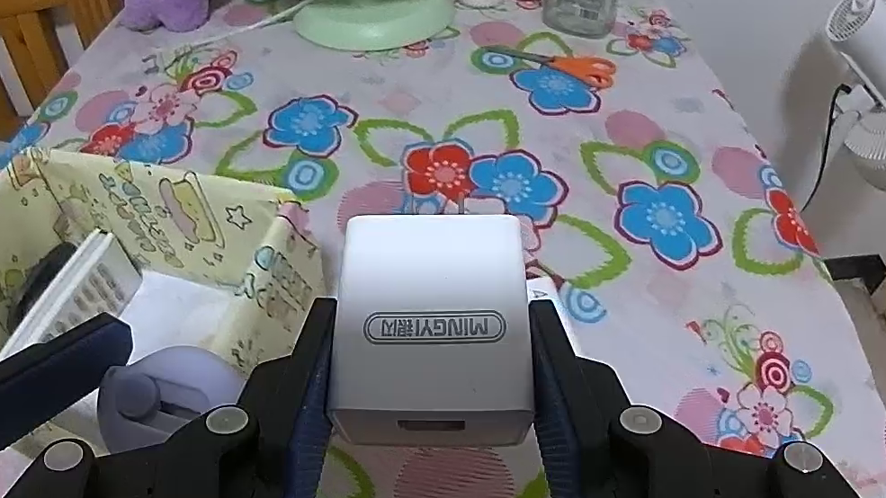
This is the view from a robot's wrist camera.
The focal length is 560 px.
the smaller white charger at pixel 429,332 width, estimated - 3.7 centimetres
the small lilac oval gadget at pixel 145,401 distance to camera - 11.4 centimetres
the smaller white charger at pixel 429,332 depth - 10.2 centimetres
